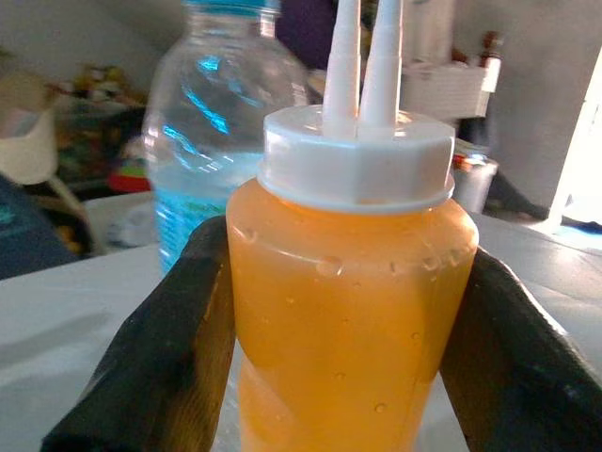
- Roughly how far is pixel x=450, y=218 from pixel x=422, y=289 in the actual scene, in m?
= 0.015
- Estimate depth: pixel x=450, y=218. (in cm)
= 6.8
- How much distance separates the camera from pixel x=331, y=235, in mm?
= 61
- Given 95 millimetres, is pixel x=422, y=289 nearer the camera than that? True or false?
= True.
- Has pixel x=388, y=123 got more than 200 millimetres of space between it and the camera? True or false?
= False.
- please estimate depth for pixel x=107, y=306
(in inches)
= 11.3
